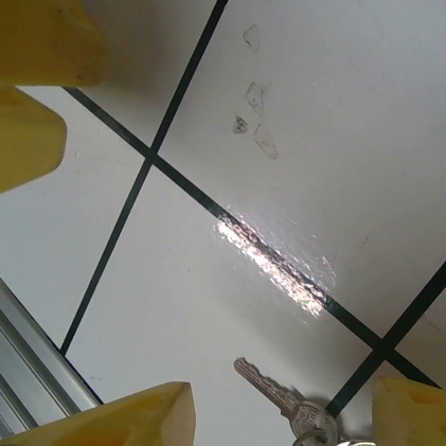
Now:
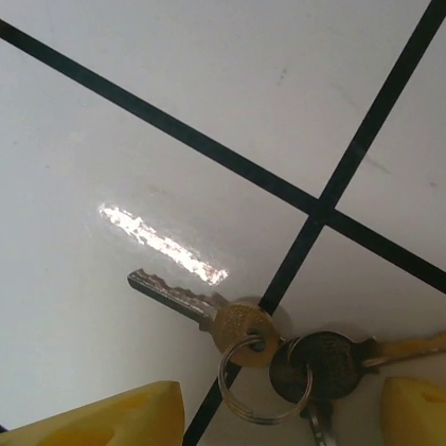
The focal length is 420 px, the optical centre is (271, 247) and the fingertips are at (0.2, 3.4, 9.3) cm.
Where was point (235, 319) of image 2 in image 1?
[307, 414]
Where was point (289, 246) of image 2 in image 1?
[356, 368]
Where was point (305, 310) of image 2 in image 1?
[360, 422]
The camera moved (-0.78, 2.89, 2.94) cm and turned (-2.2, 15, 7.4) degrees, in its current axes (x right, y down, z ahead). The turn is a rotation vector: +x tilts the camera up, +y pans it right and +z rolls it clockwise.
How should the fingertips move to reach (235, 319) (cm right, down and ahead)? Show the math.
Same point in image 1: (307, 414)
Lens distortion: small
Corrected for the turn = (307, 414) rotated by (2.2, -15, -7.4) degrees = (217, 398)
Shift in y = 398 - 319 = 79 px
Pixels from centre = 398 - 247 = 151 px
Depth = (focal length × move down - pixels from centre × move ahead) / shift = (420 × 2.89 - 151 × 2.94) / 79 = (1213.8 - 443.94) / 79 = 769.86 / 79 = 9.7 cm
Right of the camera = (x - centre x) × depth / focal length = (235 - 271) × 9.7 / 420 = -0.8 cm
Down from the camera = (y - centre y) × depth / focal length = (319 - 247) × 9.7 / 420 = 1.7 cm
Offset = (right, down, depth) - fingertips = (-0.8, 1.7, 9.7) - (0.2, 3.4, 9.3) = (-1.0, -1.7, 0.4) cm
Would the fingertips close on that exact spot? maybe
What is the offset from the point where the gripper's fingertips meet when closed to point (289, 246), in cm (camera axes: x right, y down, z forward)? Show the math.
Same point in image 1: (356, 368)
Lens distortion: small
Corrected for the turn = (356, 368) rotated by (2.2, -15, -7.4) degrees = (258, 344)
Shift in y = 344 - 246 = 98 px
Pixels from centre = 344 - 247 = 97 px
Depth = (focal length × move down - pixels from centre × move ahead) / shift = (420 × 2.89 - 97 × 2.94) / 98 = (1213.8 - 285.18) / 98 = 928.62 / 98 = 9.5 cm
Right of the camera = (x - centre x) × depth / focal length = (289 - 271) × 9.5 / 420 = 0.4 cm
Down from the camera = (y - centre y) × depth / focal length = (246 - 247) × 9.5 / 420 = 0.0 cm
Offset = (right, down, depth) - fingertips = (0.4, 0.0, 9.5) - (0.2, 3.4, 9.3) = (0.2, -3.4, 0.2) cm
Would the fingertips close on that exact spot? no
